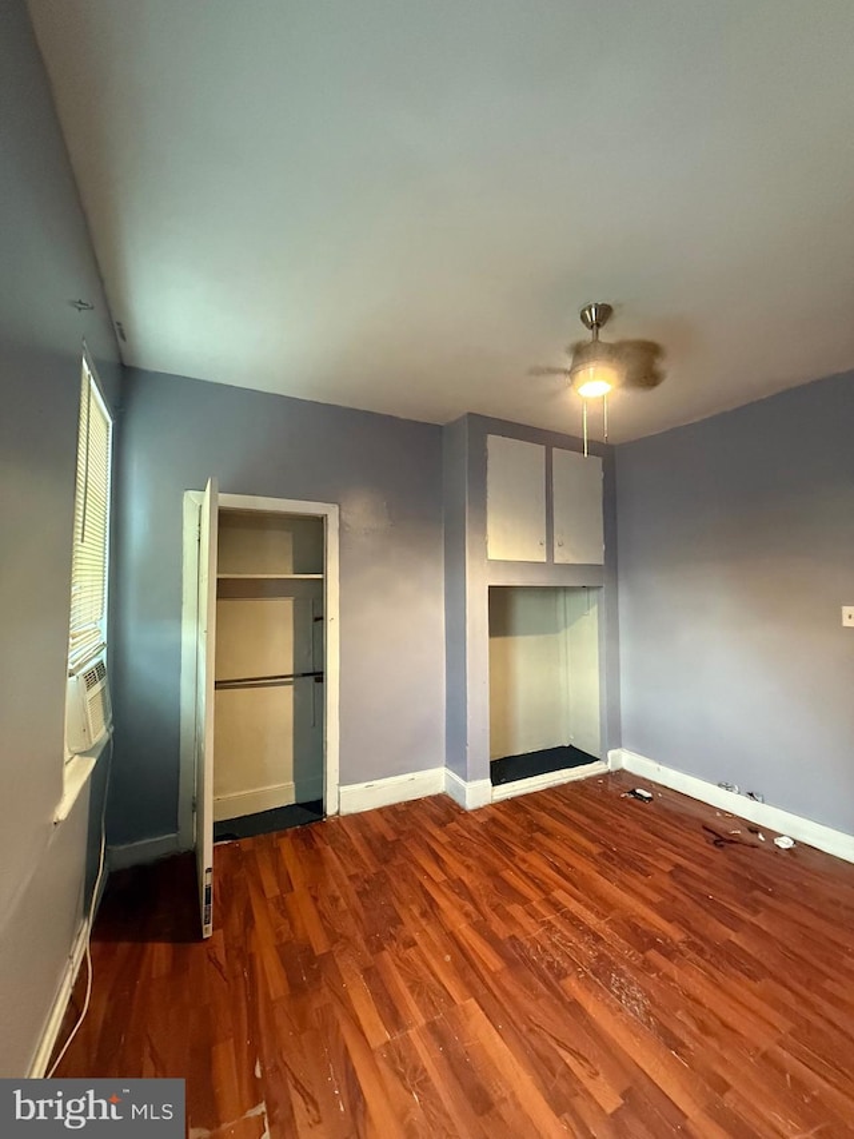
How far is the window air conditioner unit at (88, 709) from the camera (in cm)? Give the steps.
Edge pixels: (89, 660), (87, 752)
Actual span ~ 35.3 cm
Span in pixels = sqrt((89 - 87)**2 + (752 - 660)**2) = 92 px
Focal length ~ 440 px
Distance from the camera = focal length * actual span / span in pixels = 440 * 35.3 / 92 = 168.8 cm
